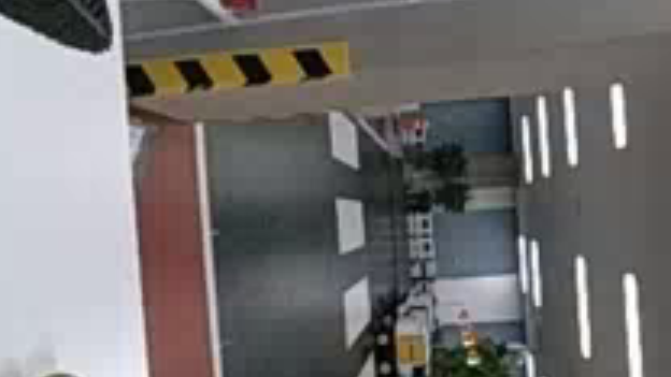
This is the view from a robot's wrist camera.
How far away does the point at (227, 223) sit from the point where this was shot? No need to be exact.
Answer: About 355 cm.
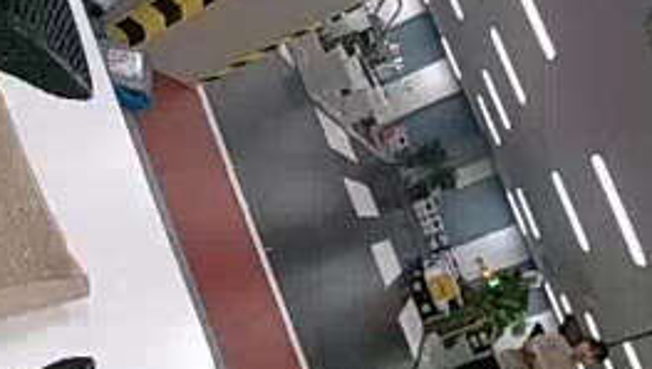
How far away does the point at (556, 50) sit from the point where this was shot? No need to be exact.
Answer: About 591 cm.
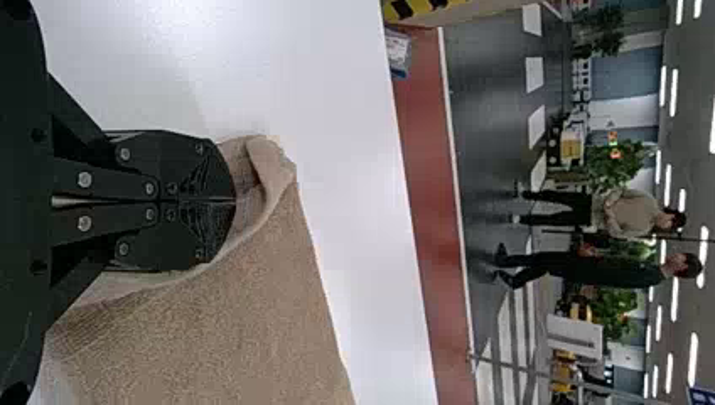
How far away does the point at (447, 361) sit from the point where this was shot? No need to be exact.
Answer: About 297 cm.
